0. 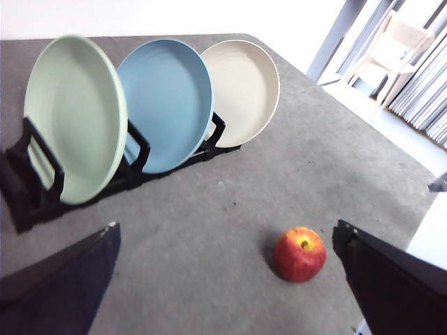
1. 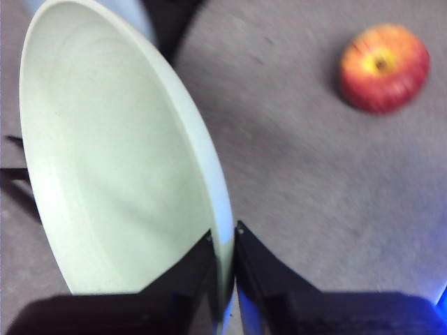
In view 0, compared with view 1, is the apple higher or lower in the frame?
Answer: Lower
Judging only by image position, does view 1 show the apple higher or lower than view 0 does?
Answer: Higher
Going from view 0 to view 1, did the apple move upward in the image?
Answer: Yes
